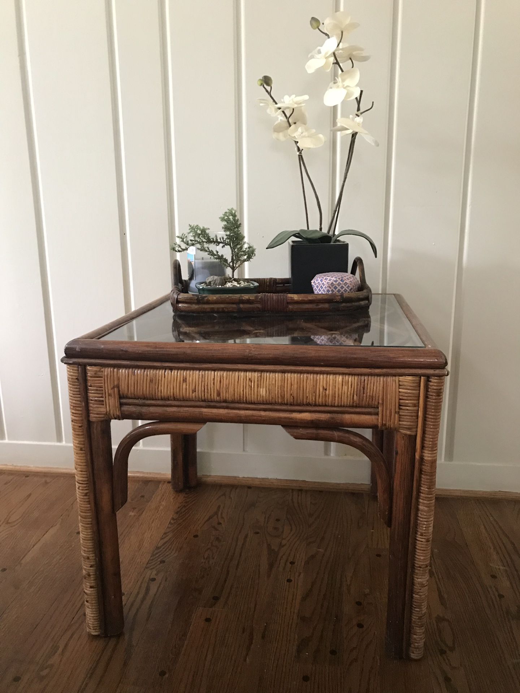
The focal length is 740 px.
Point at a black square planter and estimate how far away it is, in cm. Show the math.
Location: (315, 262)
Edges: (290, 274), (348, 247)
Span in pixels = sqrt((348 - 290)^2 + (274 - 247)^2) = 64 px
Real span: about 13.3 cm
Distance from the camera = focal length * real span / span in pixels = 740 * 13.3 / 64 = 153.8 cm
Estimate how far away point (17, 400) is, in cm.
200.8
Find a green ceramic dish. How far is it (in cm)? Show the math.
Location: (227, 289)
Edges: (197, 287), (257, 289)
Span in pixels = sqrt((257 - 197)^2 + (289 - 287)^2) = 60 px
Real span: about 12.1 cm
Distance from the camera = focal length * real span / span in pixels = 740 * 12.1 / 60 = 149.2 cm
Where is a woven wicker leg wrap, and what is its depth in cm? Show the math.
Location: (425, 517)
Edges: (415, 658), (435, 378)
Span in pixels = sqrt((435 - 415)^2 + (658 - 378)^2) = 281 px
Real span: about 47.7 cm
Distance from the camera = focal length * real span / span in pixels = 740 * 47.7 / 281 = 125.6 cm
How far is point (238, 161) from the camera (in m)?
1.771
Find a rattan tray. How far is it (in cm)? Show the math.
Location: (269, 297)
Edges: (170, 297), (370, 296)
Span in pixels = sqrt((370 - 170)^2 + (297 - 296)^2) = 200 px
Real span: about 38.1 cm
Distance from the camera = focal length * real span / span in pixels = 740 * 38.1 / 200 = 141.0 cm
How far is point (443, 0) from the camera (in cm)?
162.7
